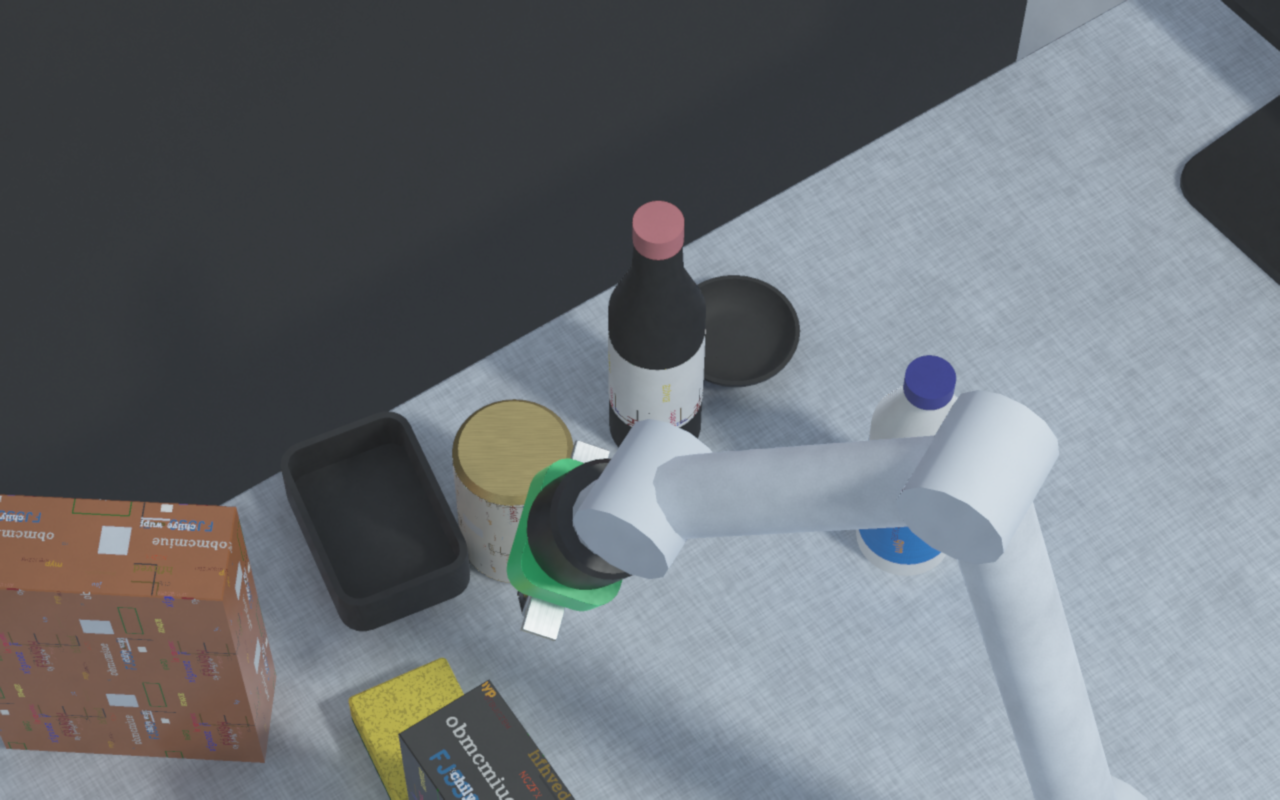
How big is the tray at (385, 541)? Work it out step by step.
Actual size ~ 13.1 cm
Opposite edges: (336, 428), (416, 611)
Size in pixels = sqrt((416 - 336)**2 + (611 - 428)**2) = 200 px
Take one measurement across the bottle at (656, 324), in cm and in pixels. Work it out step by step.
Actual size ~ 5.8 cm
Opposite edges: (608, 324), (704, 324)
Size in pixels = 704 - 608 = 96 px
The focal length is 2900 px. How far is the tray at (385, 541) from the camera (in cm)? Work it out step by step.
Depth = focal length * actual size / size in pixels = 2900 * 13.1 / 200 = 189.9 cm
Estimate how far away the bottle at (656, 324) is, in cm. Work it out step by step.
Depth = focal length * actual size / size in pixels = 2900 * 5.8 / 96 = 175.2 cm
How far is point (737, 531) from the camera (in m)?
1.418
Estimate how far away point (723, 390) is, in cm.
190.2
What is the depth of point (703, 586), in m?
1.827
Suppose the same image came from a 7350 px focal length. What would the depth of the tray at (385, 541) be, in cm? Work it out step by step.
Depth = focal length * actual size / size in pixels = 7350 * 13.1 / 200 = 481.4 cm
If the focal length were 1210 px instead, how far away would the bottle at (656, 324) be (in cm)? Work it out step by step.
Depth = focal length * actual size / size in pixels = 1210 * 5.8 / 96 = 73.1 cm
